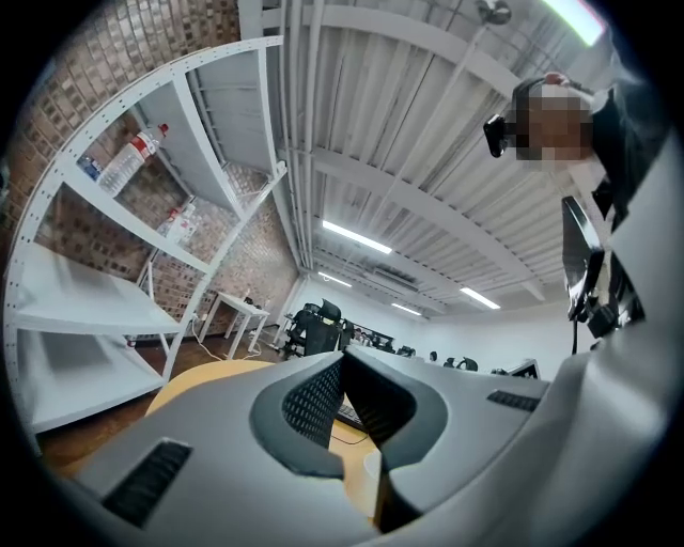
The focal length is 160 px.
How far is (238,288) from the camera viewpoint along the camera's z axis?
7.287ft

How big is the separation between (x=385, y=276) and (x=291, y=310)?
8.837ft

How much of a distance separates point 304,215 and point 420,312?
3981 millimetres

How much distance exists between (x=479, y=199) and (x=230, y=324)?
3973mm

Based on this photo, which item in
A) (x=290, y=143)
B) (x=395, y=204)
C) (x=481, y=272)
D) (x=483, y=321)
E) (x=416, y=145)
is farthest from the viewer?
(x=483, y=321)

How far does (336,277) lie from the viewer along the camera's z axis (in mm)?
4447

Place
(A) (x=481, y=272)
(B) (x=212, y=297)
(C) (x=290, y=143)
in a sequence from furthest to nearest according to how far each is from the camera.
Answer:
(A) (x=481, y=272) → (B) (x=212, y=297) → (C) (x=290, y=143)

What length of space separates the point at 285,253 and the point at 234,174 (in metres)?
2.40

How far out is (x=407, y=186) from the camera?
1.76 meters

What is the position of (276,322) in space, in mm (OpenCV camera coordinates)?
(-2003, 1463, 4500)

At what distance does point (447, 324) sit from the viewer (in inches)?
157.31

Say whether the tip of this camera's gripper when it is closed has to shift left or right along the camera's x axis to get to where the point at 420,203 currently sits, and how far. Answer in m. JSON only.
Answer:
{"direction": "right", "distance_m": 0.923}

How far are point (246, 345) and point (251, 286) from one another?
101.2 cm

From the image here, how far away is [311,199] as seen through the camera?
8.927 ft

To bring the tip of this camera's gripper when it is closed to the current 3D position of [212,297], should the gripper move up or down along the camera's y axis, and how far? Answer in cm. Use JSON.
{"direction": "down", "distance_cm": 24.7}

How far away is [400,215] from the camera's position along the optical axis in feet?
7.63

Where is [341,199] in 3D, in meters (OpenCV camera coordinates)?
(-0.033, -1.206, 2.490)

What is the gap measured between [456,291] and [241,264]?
4.19 m

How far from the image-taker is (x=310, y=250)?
377.1 cm

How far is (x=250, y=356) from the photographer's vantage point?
2.09m

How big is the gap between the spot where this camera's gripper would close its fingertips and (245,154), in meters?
1.41

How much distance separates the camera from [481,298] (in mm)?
2339

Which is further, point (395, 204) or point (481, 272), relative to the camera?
point (481, 272)

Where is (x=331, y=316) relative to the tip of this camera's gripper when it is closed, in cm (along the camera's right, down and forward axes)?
(-11.9, 36.3, 139.4)

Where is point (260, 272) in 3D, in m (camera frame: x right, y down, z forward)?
(-1.500, -0.003, 2.721)

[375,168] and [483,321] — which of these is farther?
[483,321]
